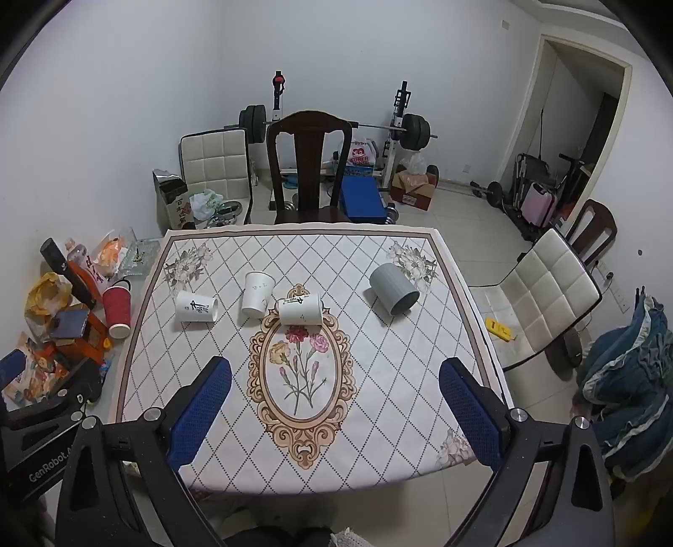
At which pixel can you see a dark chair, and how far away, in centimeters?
(309, 164), 123.3 centimeters

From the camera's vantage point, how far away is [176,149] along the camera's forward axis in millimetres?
1107

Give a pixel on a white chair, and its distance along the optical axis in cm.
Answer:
[547,290], 83.5 cm

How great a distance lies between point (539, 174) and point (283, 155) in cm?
284.8

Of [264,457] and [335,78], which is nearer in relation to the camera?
[264,457]

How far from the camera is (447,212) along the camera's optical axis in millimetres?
2283

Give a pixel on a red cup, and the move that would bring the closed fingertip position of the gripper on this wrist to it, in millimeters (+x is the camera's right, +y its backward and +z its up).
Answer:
(117, 312), offset (-530, -335, -27)

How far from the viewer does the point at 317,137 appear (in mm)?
1144

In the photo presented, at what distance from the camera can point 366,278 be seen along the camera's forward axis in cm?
67.4

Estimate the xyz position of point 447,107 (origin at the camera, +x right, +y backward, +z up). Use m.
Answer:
(1.077, -1.871, 1.698)

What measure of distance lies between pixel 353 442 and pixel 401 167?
90.18 inches

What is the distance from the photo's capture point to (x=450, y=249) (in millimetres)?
1918

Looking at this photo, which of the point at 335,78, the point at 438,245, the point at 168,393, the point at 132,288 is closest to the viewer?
the point at 168,393

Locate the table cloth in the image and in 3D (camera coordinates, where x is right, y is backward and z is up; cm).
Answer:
(379, 421), at (8.6, -44.9, -26.2)

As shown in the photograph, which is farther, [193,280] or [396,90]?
[396,90]

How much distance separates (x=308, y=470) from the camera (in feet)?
1.243

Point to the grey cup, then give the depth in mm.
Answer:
[394,288], 566 mm

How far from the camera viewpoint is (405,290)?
55.6cm

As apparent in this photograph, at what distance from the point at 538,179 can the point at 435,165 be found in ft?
4.265

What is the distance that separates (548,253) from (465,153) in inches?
79.40

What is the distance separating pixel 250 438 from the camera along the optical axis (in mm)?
406

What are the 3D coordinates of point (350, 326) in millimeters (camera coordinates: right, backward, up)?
(36, -582, -91)
